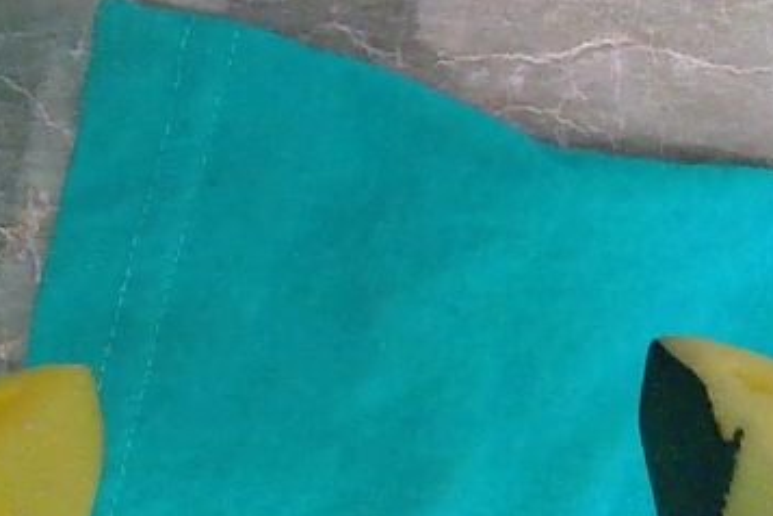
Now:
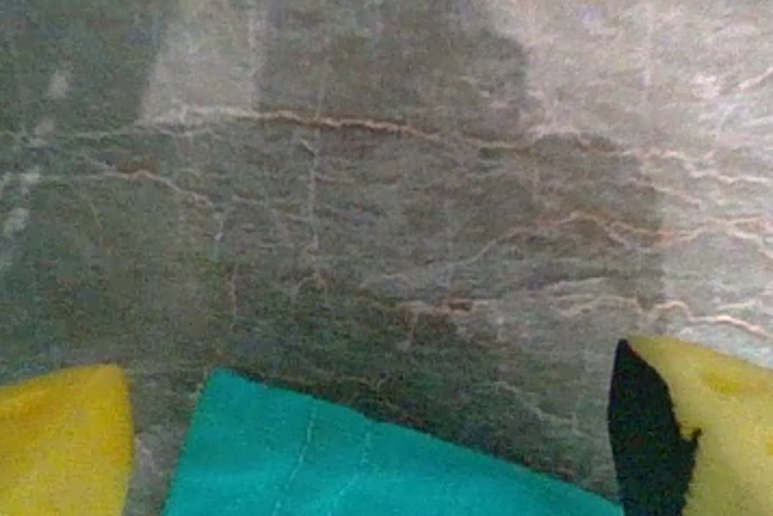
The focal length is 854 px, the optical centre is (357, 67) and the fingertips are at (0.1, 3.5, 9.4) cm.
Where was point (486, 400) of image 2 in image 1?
[324, 37]
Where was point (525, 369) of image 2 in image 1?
[354, 10]
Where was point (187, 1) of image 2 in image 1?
out of view
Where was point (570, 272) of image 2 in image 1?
out of view
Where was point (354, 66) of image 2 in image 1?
out of view
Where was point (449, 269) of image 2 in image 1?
out of view
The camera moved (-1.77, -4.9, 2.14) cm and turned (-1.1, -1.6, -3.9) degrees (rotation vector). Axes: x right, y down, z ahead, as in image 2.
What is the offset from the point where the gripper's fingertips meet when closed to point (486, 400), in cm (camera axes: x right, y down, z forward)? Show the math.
Match in image 1: (324, 37)
Lens distortion: small
Without the rotation = (324, 37) rotated by (1.1, 1.6, 3.9) degrees = (351, 19)
Shift in y = 19 − 400 = -381 px
Pixels from centre = 19 − 67 = -48 px
Depth = (focal length × move down − pixels from centre × move ahead) / shift = (854 × (-4.9) − (-48) × 2.14) / (-381) = (-4184.6 − (-102.72)) / (-381) = -4081.88 / (-381) = 10.7 cm
Right of the camera = (x − centre x) × depth / focal length = (486 − 357) × 10.7 / 854 = 1.6 cm
Down from the camera = (y − centre y) × depth / focal length = (400 − 67) × 10.7 / 854 = 4.2 cm
Offset = (right, down, depth) − fingertips = (1.6, 4.2, 10.7) − (0.1, 3.5, 9.4) = (1.5, 0.7, 1.3) cm
Is that point where the fingertips would close? maybe
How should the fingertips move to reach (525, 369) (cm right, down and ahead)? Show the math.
Match in image 1: (354, 10)
Lens distortion: small
Without the rotation = (354, 10) rotated by (1.1, 1.6, 3.9) degrees = (382, -6)
Shift in y = -6 − 369 = -375 px
Pixels from centre = -6 − 67 = -73 px
Depth = (focal length × move down − pixels from centre × move ahead) / shift = (854 × (-4.9) − (-73) × 2.14) / (-375) = (-4184.6 − (-156.22)) / (-375) = -4028.38 / (-375) = 10.7 cm
Right of the camera = (x − centre x) × depth / focal length = (525 − 357) × 10.7 / 854 = 2.1 cm
Down from the camera = (y − centre y) × depth / focal length = (369 − 67) × 10.7 / 854 = 3.8 cm
Offset = (right, down, depth) − fingertips = (2.1, 3.8, 10.7) − (0.1, 3.5, 9.4) = (2.0, 0.3, 1.3) cm
Is that point where the fingertips would close? maybe
